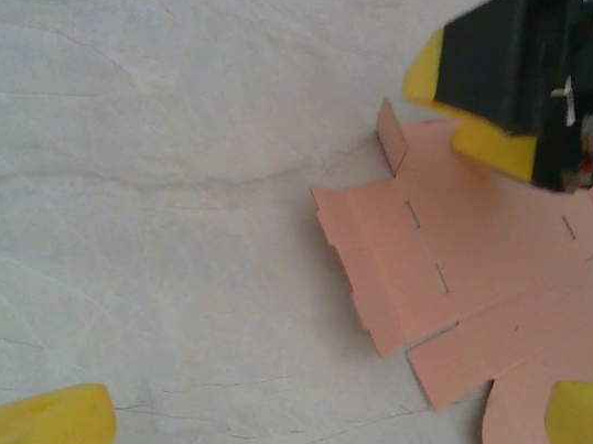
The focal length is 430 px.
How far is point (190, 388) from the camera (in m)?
0.196
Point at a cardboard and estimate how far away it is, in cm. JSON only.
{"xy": [438, 241], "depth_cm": 28.2}
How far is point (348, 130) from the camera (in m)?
0.288
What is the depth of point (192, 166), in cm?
23.4
